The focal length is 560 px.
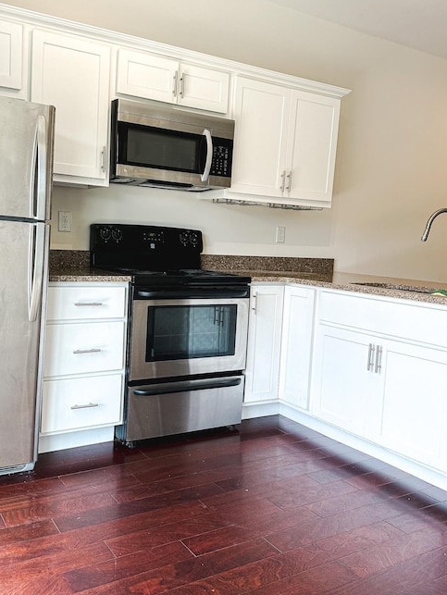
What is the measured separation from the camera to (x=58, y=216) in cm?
302

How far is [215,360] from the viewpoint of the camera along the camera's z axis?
9.94 feet

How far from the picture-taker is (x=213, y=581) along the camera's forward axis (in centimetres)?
177

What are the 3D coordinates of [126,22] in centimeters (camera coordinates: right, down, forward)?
(-56, -159, 315)

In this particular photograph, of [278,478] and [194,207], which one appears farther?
[194,207]

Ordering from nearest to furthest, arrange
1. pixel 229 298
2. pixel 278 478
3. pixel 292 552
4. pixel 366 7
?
1. pixel 292 552
2. pixel 278 478
3. pixel 229 298
4. pixel 366 7

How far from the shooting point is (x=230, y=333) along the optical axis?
3084 mm

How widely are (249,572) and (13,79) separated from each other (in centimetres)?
230

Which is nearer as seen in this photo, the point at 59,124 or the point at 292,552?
the point at 292,552

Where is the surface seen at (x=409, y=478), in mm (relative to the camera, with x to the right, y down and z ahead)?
(871, 850, 2669)

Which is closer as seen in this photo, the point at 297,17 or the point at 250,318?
the point at 250,318

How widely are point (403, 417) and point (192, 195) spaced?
1.80 meters

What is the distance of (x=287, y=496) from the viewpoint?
2392 mm

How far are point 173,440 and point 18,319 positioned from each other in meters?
1.11

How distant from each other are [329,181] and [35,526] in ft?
8.71

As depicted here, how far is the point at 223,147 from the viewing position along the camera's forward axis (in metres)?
3.14

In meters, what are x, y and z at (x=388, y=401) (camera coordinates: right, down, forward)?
(0.79, 0.50, 2.71)

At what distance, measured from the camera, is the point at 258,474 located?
2.60 m

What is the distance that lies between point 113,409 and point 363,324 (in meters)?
1.33

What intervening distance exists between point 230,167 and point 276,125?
0.44 metres

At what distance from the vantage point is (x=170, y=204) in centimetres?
343

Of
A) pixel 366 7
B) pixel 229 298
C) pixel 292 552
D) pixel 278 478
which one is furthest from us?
pixel 366 7

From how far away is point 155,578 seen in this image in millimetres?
1760
